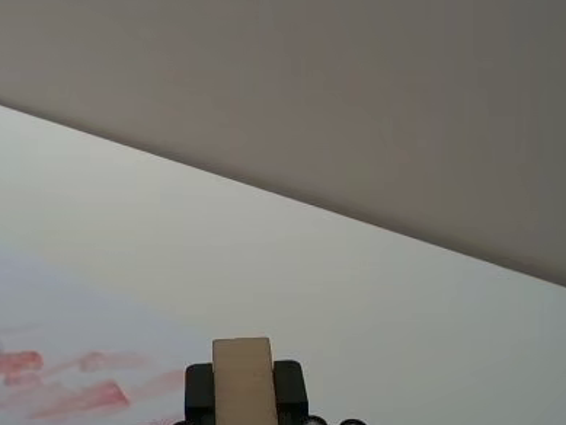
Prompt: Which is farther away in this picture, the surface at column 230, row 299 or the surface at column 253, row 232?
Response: the surface at column 253, row 232

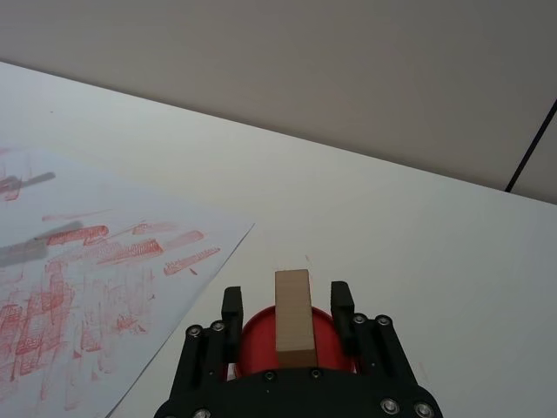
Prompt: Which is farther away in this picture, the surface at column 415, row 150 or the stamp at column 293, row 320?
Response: the surface at column 415, row 150

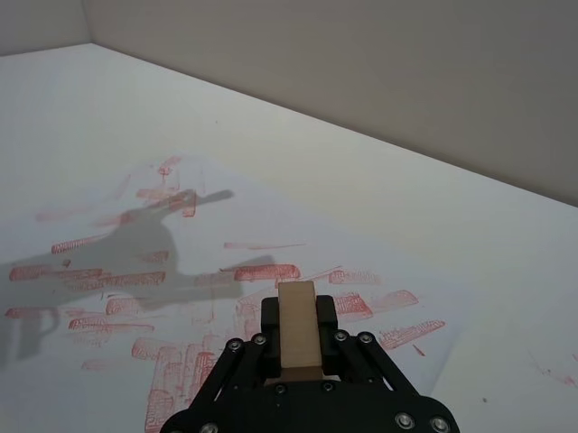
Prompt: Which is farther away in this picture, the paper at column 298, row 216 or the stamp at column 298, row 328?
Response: the paper

